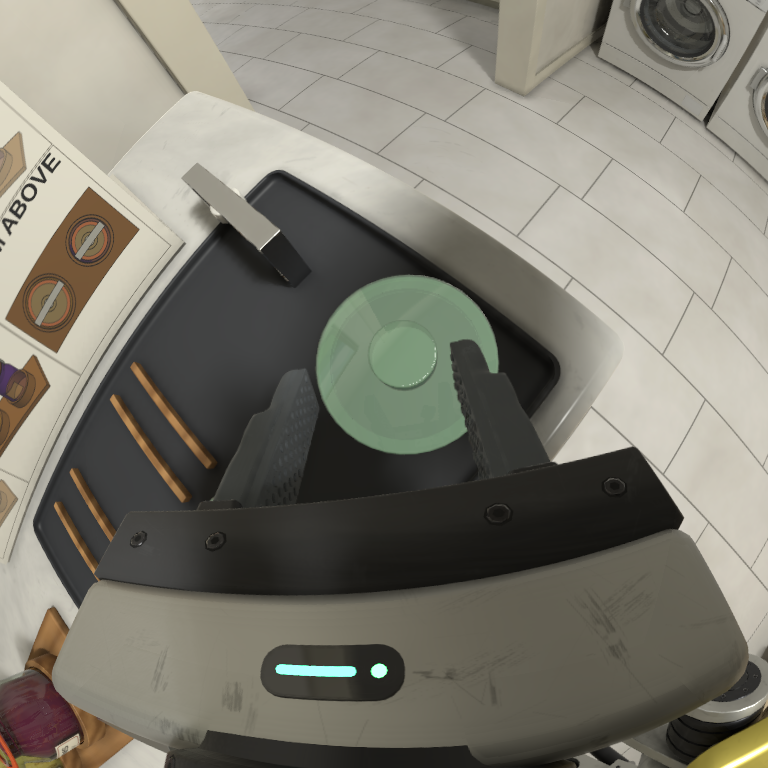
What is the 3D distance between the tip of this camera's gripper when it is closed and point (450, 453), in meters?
0.079

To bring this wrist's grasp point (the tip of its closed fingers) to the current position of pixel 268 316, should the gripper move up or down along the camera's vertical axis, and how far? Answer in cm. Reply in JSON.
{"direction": "up", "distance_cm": 4.1}

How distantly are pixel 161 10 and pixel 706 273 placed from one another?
5.275ft

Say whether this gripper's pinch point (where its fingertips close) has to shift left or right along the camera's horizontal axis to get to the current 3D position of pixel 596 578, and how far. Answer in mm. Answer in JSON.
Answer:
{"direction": "right", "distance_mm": 30}

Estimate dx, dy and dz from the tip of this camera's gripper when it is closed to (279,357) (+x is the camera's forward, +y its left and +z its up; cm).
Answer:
(8.0, 6.4, 1.3)

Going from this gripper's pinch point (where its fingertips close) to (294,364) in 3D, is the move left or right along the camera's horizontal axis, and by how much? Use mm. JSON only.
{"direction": "left", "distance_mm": 54}

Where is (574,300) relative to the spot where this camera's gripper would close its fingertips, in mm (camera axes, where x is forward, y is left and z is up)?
(64, -120, 49)

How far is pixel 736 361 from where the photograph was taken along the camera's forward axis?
3.027ft

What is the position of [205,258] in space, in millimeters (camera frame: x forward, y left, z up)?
(256, 134, 94)

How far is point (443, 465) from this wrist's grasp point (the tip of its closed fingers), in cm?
8.0

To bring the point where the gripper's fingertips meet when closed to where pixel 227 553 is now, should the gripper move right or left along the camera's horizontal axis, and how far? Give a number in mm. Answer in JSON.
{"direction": "left", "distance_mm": 27}

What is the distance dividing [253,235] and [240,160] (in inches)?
5.77

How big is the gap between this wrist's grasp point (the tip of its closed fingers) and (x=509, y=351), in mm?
95

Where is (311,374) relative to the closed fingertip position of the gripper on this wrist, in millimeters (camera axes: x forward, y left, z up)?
(75, 42, 3)

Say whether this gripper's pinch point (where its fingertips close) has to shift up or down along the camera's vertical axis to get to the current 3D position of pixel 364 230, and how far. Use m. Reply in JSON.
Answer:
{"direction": "up", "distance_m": 0.097}

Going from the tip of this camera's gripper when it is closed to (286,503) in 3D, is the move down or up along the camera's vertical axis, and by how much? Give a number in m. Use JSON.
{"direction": "down", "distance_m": 0.038}

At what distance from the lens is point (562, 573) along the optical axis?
1.74 inches

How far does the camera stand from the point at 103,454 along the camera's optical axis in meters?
0.244

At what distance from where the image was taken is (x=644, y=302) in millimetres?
1011

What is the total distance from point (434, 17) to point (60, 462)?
2.397 metres
